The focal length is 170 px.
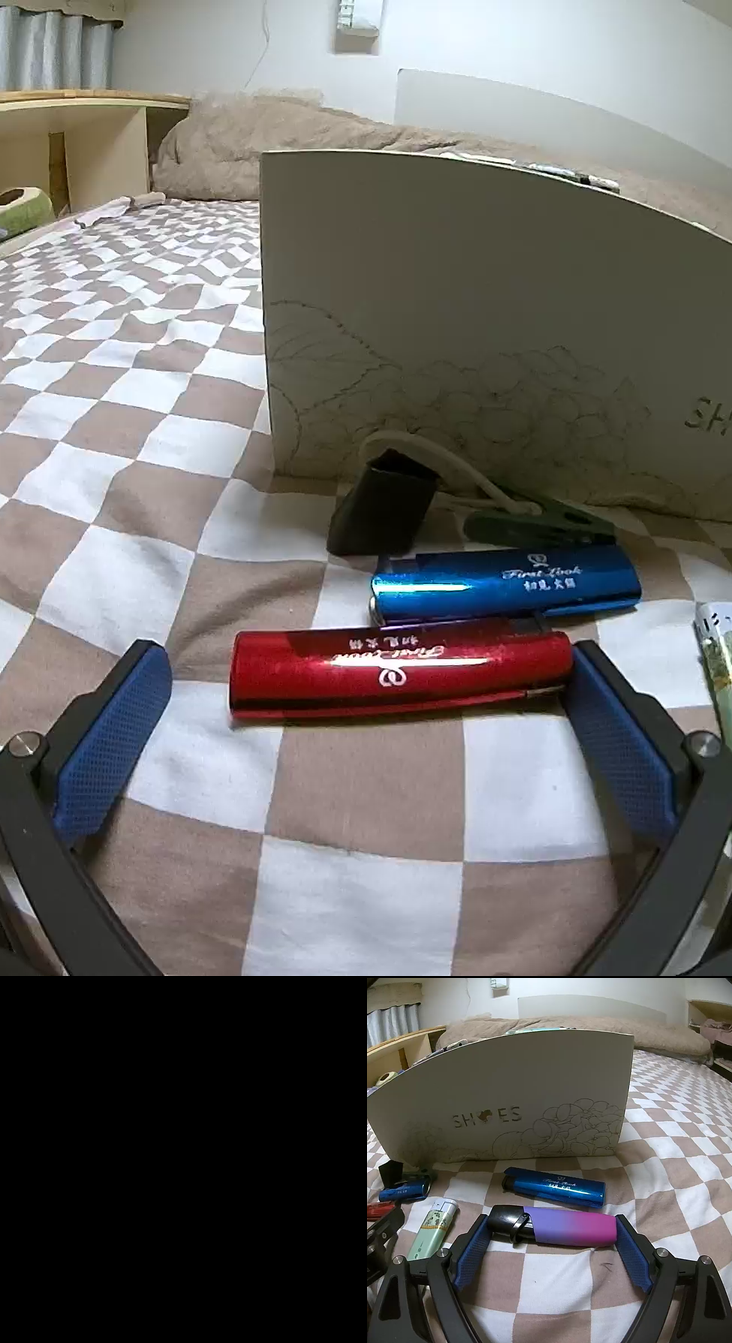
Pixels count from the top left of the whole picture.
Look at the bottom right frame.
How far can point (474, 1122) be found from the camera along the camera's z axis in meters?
0.139

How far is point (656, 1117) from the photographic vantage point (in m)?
0.204

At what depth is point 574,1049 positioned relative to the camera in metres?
0.100

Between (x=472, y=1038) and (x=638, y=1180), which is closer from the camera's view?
(x=638, y=1180)

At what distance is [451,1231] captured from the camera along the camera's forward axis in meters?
0.101

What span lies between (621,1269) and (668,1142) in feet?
0.488

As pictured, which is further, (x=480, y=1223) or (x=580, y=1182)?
(x=580, y=1182)

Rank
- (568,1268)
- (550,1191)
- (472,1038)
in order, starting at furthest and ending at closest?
(472,1038) > (550,1191) > (568,1268)

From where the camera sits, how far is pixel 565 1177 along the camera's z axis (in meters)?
0.128

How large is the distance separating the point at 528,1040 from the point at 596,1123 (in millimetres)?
86

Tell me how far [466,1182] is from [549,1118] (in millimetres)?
90

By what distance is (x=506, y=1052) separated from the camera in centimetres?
10.1

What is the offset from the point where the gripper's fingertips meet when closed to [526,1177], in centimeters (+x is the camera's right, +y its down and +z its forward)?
(-2.0, -3.1, 0.2)

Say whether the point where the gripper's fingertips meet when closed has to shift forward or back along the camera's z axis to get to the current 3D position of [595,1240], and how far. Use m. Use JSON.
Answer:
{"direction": "back", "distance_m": 0.038}

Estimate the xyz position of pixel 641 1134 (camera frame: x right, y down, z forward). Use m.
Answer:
(0.105, -0.031, 0.176)

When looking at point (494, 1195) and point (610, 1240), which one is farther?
point (494, 1195)

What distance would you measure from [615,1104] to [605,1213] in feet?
0.279

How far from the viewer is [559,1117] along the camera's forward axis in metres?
0.138

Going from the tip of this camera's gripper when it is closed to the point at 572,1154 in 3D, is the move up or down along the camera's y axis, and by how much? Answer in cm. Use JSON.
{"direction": "up", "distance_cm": 5.0}

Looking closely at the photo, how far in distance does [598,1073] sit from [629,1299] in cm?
14.5

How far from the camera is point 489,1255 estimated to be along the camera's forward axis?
0.291 feet

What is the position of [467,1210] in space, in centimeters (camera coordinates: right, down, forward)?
(-6.2, 3.7, 11.6)

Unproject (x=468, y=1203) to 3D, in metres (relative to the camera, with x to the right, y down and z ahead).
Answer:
(-0.063, 0.033, 0.120)

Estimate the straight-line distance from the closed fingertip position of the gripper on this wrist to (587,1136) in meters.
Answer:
0.076

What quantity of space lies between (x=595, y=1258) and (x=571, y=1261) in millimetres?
14

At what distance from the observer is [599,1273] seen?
0.077 m

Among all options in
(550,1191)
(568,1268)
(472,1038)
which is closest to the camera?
(568,1268)
